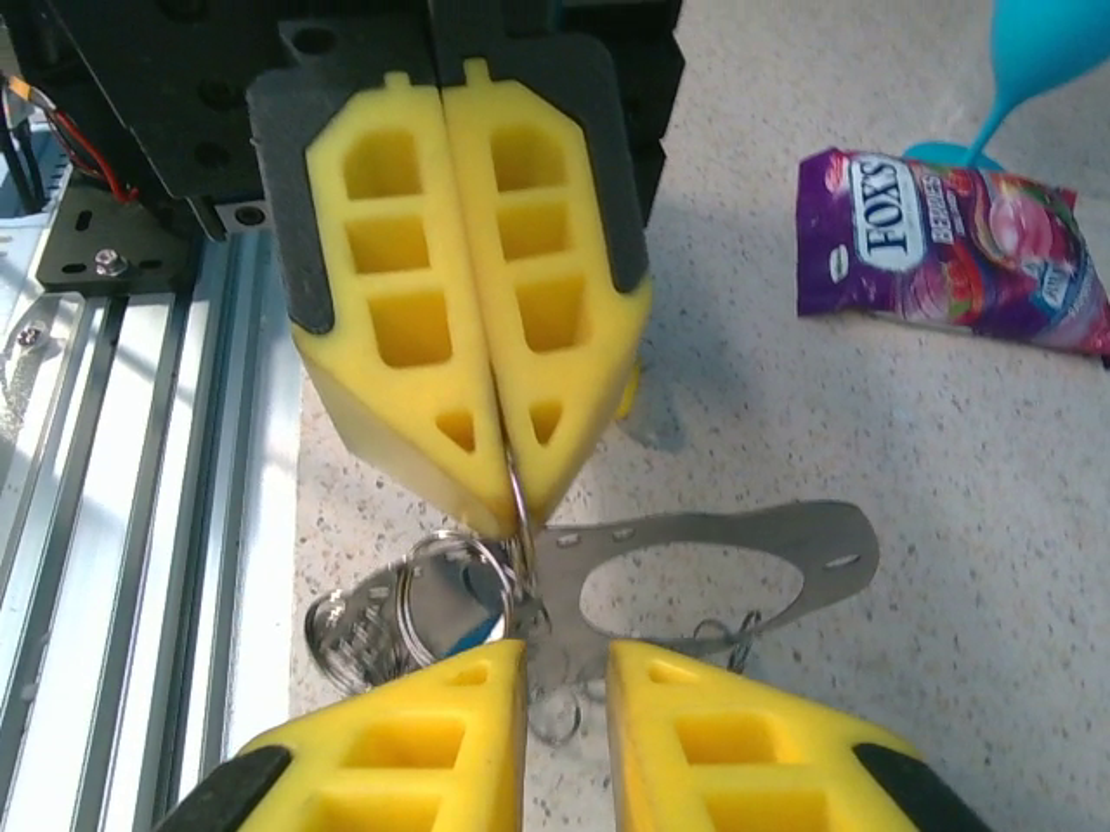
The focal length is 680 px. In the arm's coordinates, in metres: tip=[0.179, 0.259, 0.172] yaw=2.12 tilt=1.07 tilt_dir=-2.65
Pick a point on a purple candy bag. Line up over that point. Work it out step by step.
Purple candy bag: pixel (954, 243)
Spot straight below the gripper: (519, 802)
Offset right in the picture ~ 0.221 m
Offset up in the picture ~ 0.254 m
Picture right, in the arm's axes = (cos(yaw), sin(yaw)) = (cos(2.12), sin(2.12)) = (-0.522, 0.853)
Picture up, in the arm's axes = (-sin(yaw), cos(yaw)) = (-0.853, -0.522)
Move = offset right * picture right + offset up * picture up = 0.221 * (-0.522, 0.853) + 0.254 * (-0.853, -0.522) = (-0.332, 0.056) m
Goal = tip + move = (0.179, 0.259) + (-0.332, 0.056) = (-0.153, 0.315) m
Length of the move = sqrt((-0.332)**2 + 0.056**2) = 0.337 m
Already lined up (within 0.02 m)? 0.337 >= 0.02, so no
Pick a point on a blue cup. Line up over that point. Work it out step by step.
Blue cup: pixel (1041, 70)
Spot straight below the gripper: (519, 802)
Offset right in the picture ~ 0.262 m
Offset up in the picture ~ 0.329 m
Picture right, in the arm's axes = (cos(yaw), sin(yaw)) = (cos(2.12), sin(2.12)) = (-0.522, 0.853)
Picture up, in the arm's axes = (-sin(yaw), cos(yaw)) = (-0.853, -0.522)
Move = offset right * picture right + offset up * picture up = 0.262 * (-0.522, 0.853) + 0.329 * (-0.853, -0.522) = (-0.417, 0.052) m
Goal = tip + move = (0.179, 0.259) + (-0.417, 0.052) = (-0.238, 0.311) m
Length of the move = sqrt((-0.417)**2 + 0.052**2) = 0.420 m
Already lined up (within 0.02 m)? 0.420 >= 0.02, so no
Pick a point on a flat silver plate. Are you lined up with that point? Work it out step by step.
Flat silver plate: pixel (729, 555)
Spot straight below the gripper: (519, 802)
Offset right in the picture ~ 0.084 m
Offset up in the picture ~ 0.089 m
Picture right, in the arm's axes = (cos(yaw), sin(yaw)) = (cos(2.12), sin(2.12)) = (-0.522, 0.853)
Picture up, in the arm's axes = (-sin(yaw), cos(yaw)) = (-0.853, -0.522)
Move = offset right * picture right + offset up * picture up = 0.084 * (-0.522, 0.853) + 0.089 * (-0.853, -0.522) = (-0.120, 0.025) m
Goal = tip + move = (0.179, 0.259) + (-0.120, 0.025) = (0.059, 0.284) m
Length of the move = sqrt((-0.120)**2 + 0.025**2) = 0.123 m
Lined up (within 0.02 m)? 0.123 >= 0.02, so no
